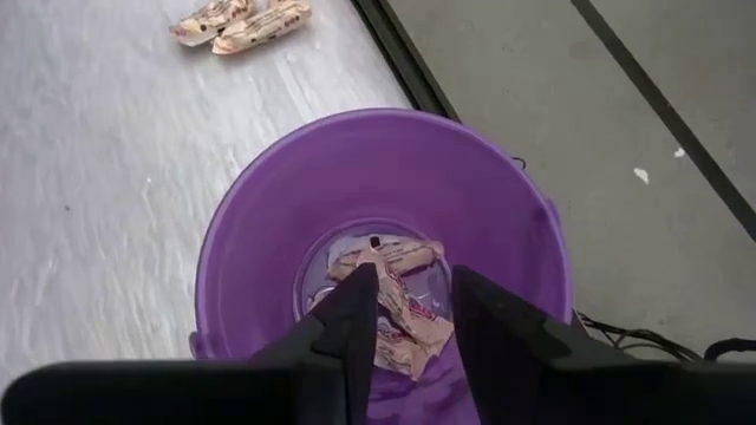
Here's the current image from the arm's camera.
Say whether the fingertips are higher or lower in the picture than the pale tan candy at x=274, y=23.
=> The fingertips are lower in the picture.
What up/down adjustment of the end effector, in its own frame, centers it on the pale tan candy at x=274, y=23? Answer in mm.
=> Shift 92 mm up.
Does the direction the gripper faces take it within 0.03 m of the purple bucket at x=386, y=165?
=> Yes
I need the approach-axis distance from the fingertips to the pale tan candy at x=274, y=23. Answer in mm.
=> That'd be 241 mm.
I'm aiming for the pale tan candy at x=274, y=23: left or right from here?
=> The pale tan candy at x=274, y=23? left.
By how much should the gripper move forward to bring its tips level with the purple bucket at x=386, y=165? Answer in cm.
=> Close to 10.9 cm.
